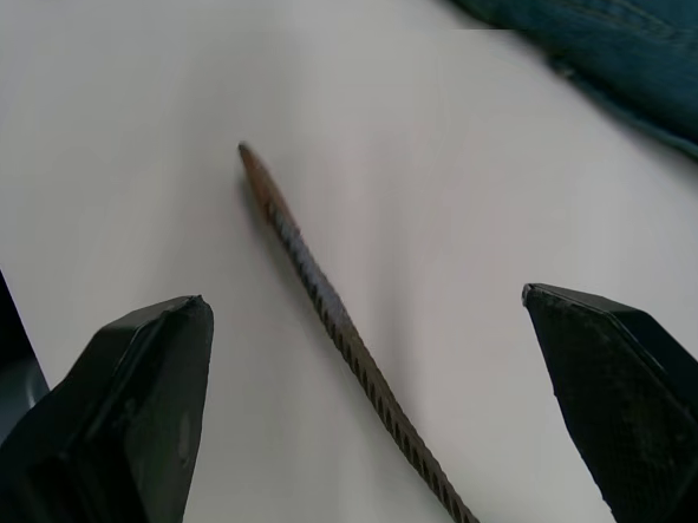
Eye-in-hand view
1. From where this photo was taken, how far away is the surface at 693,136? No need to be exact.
about 24 cm
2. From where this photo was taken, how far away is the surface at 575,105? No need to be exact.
about 25 cm
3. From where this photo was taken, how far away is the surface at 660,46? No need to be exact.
about 23 cm
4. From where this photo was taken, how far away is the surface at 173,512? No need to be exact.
about 7 cm
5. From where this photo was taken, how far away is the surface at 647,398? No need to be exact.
about 6 cm
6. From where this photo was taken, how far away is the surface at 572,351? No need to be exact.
about 8 cm
